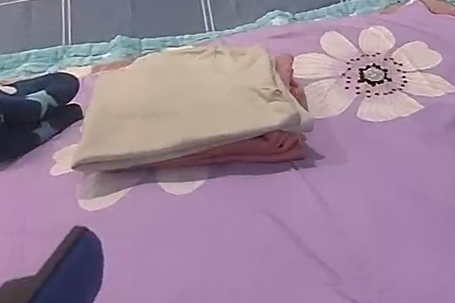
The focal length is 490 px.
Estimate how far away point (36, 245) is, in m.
0.353
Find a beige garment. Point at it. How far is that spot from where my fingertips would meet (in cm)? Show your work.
Where the fingertips would meet: at (294, 228), depth ≈ 12.9 cm
Beige garment: at (177, 103), depth ≈ 51.4 cm
Ahead = object depth - fingertip depth = 51.4 - 12.9 = 38.5 cm
Right of the fingertips ≈ -12.2 cm
Down from the fingertips ≈ -2.6 cm
Distance = sqrt(ahead^2 + right^2 + down^2) = sqrt(38.5^2 + (-12.2)^2 + (-2.6)^2) = 40.5 cm
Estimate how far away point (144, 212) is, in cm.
38.8
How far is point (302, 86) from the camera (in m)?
0.668
